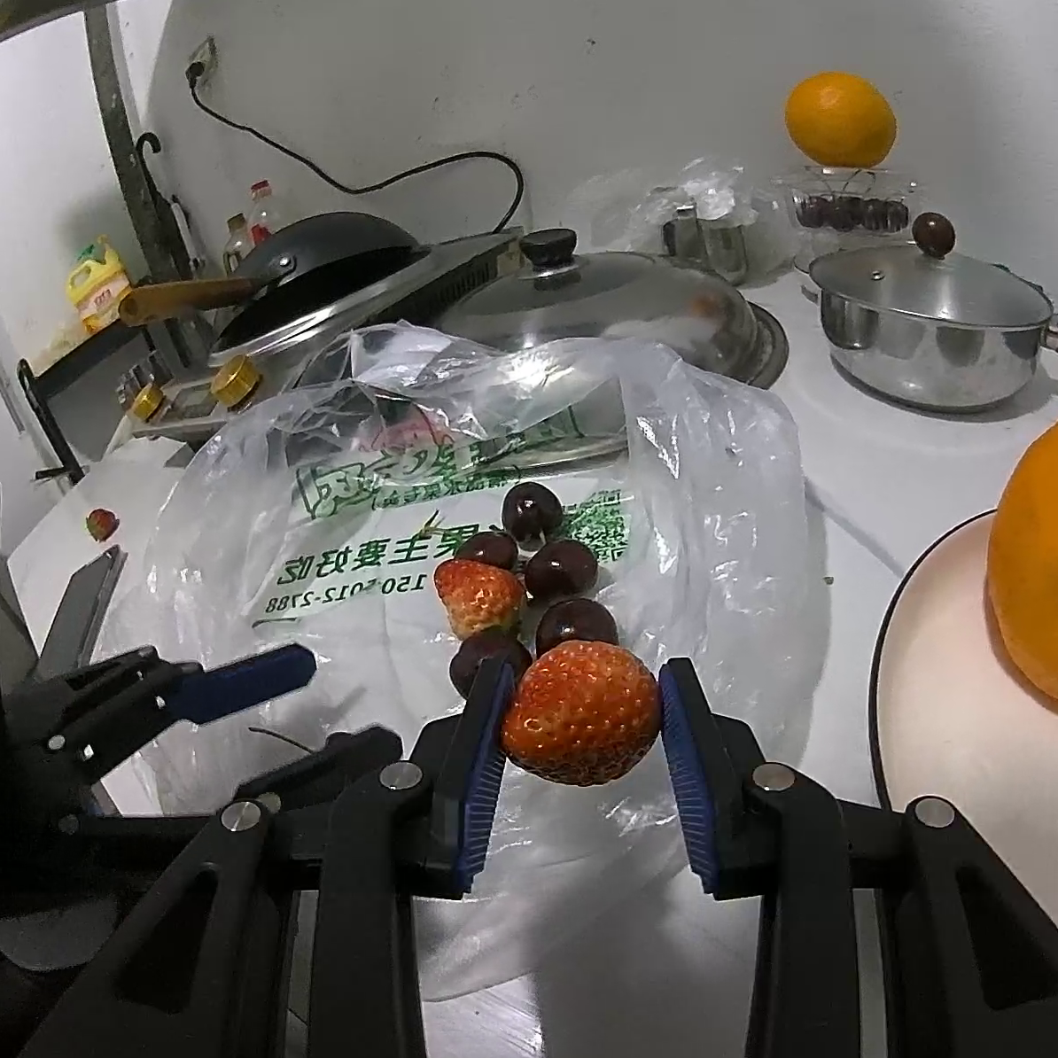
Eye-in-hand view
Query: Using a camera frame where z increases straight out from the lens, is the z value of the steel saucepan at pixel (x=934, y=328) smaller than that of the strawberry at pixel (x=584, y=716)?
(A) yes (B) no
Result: B
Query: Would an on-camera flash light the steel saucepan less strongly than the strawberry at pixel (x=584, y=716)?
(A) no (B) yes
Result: B
